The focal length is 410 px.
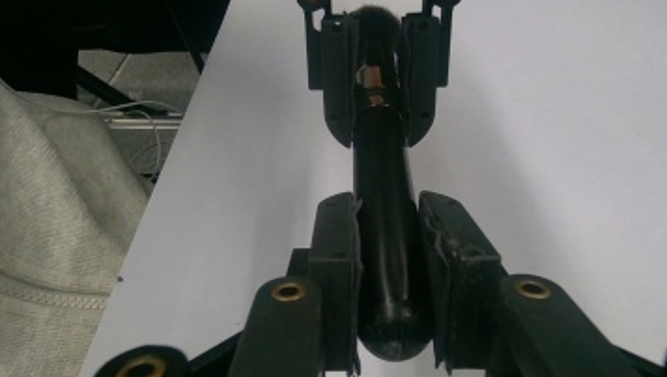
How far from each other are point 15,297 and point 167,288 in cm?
8.0

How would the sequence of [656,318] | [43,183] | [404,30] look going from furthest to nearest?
1. [43,183]
2. [656,318]
3. [404,30]

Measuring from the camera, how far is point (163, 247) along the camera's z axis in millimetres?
201

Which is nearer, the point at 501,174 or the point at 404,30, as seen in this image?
the point at 404,30

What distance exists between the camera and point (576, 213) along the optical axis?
21.9 centimetres

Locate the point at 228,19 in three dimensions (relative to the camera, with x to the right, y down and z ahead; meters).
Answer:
(-0.095, -0.155, 0.381)

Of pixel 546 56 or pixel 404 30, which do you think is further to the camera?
pixel 546 56

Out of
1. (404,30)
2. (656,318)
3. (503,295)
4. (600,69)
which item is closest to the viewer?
(503,295)

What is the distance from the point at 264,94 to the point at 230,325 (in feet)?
0.58

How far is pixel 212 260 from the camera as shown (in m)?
0.20

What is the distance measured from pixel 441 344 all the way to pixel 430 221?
0.080 feet

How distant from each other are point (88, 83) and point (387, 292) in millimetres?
1509

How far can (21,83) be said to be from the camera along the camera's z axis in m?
0.38

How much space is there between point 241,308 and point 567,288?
0.496 feet

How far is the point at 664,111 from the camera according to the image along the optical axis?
0.29 metres

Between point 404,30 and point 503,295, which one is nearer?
point 503,295

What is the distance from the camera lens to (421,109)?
0.12 m

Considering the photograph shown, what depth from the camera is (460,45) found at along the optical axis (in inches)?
14.03

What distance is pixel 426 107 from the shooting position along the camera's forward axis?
0.414 ft

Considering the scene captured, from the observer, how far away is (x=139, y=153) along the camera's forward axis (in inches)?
52.91

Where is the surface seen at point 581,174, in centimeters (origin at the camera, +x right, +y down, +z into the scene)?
(15.3, -0.9, 24.2)

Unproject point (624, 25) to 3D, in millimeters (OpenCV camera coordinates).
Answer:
(295, -165, 398)

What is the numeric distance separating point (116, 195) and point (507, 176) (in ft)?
0.84
